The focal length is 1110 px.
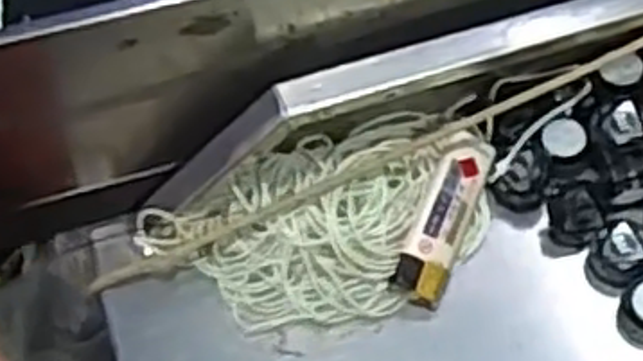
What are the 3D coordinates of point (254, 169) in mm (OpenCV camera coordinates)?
(-29, -5, 493)

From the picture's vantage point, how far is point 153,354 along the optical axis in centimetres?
47.7

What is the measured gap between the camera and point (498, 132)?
0.51 meters

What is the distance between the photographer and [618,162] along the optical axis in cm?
47.3

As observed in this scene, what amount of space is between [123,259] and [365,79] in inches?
5.25

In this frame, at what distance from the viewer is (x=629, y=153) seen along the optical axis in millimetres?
474

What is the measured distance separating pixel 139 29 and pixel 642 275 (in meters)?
0.23

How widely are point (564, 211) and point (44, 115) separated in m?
0.22

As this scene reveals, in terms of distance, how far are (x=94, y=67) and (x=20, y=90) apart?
2.9cm

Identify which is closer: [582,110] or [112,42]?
[112,42]

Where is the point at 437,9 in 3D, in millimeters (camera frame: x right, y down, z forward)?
(49, -71, 463)

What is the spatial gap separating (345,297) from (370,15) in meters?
0.12

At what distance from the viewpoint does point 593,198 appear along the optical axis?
18.74 inches

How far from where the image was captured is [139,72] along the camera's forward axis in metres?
0.45

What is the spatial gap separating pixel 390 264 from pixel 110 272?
0.12 metres

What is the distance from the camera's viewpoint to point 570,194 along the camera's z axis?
1.545 feet

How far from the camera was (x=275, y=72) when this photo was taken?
18.00 inches

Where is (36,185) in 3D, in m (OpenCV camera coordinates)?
(-0.121, 0.003, 0.492)

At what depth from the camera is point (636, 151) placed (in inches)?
18.69

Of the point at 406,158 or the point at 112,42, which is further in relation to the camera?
the point at 406,158

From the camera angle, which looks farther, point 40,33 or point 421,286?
point 421,286
